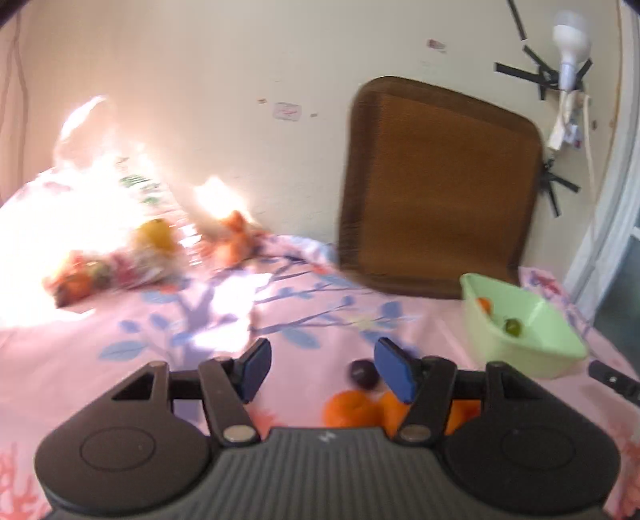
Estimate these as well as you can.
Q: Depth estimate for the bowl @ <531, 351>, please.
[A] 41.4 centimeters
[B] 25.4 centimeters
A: [B] 25.4 centimeters
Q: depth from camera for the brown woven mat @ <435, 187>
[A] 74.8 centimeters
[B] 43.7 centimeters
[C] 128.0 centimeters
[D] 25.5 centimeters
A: [B] 43.7 centimeters
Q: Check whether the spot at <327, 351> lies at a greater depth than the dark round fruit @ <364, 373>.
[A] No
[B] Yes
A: [B] Yes
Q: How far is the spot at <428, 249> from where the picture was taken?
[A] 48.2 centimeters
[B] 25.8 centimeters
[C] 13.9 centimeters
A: [A] 48.2 centimeters
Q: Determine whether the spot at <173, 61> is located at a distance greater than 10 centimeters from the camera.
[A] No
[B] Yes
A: [B] Yes
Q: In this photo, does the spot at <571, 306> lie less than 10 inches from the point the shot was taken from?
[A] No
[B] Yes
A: [A] No
